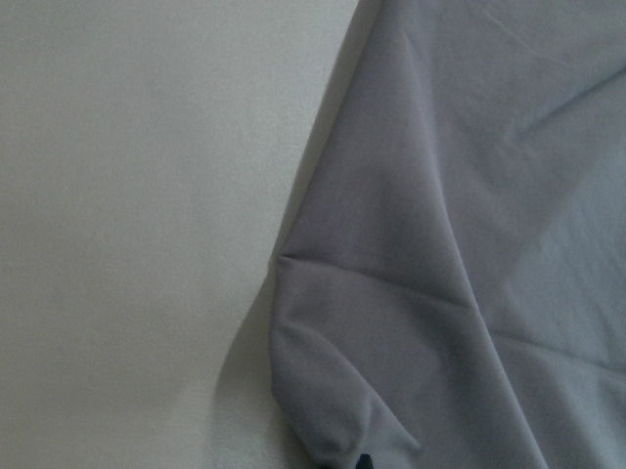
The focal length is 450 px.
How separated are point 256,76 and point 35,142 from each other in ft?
0.283

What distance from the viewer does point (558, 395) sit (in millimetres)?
234

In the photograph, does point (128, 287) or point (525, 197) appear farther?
point (525, 197)

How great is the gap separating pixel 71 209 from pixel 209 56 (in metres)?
0.080

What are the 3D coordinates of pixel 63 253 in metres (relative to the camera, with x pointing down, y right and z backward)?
(0.005, -0.084, -0.152)

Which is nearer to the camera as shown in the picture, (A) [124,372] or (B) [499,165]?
(A) [124,372]

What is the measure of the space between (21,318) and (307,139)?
12.4 centimetres

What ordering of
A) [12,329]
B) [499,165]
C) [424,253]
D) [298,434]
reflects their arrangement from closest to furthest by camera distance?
[12,329], [298,434], [424,253], [499,165]

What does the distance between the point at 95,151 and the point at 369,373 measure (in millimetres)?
134

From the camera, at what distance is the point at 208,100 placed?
0.180m

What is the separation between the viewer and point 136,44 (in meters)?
0.171

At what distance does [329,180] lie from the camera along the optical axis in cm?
19.3

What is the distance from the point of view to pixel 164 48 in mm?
175

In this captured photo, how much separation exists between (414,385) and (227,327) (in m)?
0.084

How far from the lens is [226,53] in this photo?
18.5 cm

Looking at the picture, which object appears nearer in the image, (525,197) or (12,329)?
(12,329)

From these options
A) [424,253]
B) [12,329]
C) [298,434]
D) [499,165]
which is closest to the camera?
[12,329]

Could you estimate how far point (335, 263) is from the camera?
7.47 inches

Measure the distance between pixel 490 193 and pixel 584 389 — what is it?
0.385 ft

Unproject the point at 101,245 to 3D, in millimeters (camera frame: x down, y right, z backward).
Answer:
(3, -73, -157)

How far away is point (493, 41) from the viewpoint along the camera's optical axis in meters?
0.250

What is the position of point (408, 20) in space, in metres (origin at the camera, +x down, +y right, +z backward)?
(-0.107, 0.047, -0.225)

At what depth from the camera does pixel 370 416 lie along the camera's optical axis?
6.64 inches
